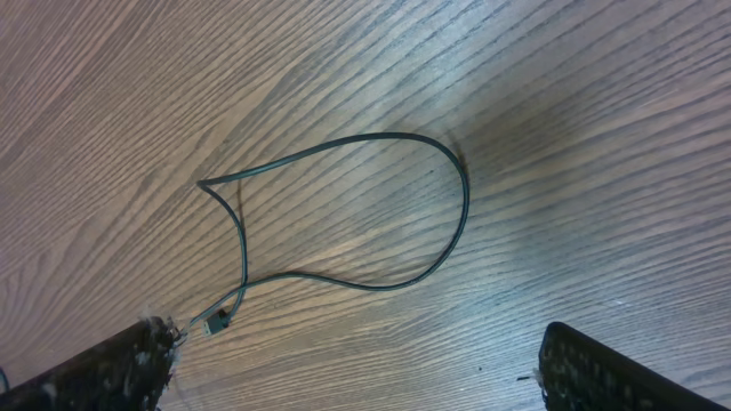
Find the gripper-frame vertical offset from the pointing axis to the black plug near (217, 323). Go 16.2 cm down.
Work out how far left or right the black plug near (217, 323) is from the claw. 12.9 cm to the left, approximately.
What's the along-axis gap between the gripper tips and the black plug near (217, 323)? Estimated 18.1 cm.
